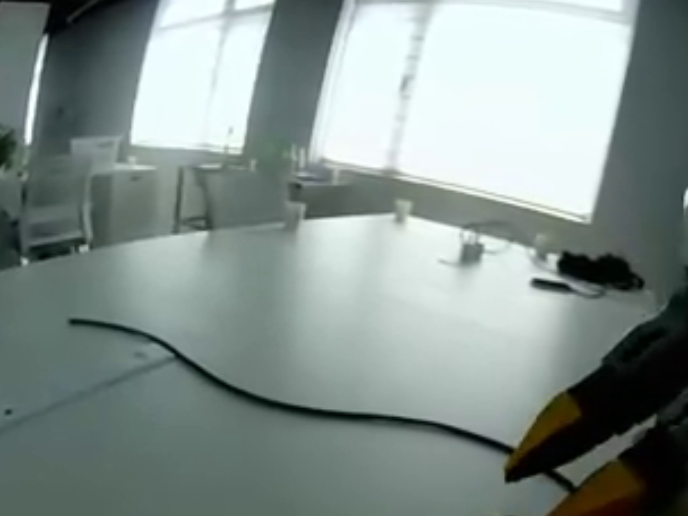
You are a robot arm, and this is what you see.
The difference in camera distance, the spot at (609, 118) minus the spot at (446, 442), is 171 cm.
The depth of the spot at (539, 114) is 242 cm.
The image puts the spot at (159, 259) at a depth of 104 cm.
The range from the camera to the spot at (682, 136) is 187 cm.
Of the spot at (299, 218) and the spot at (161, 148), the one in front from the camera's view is the spot at (299, 218).
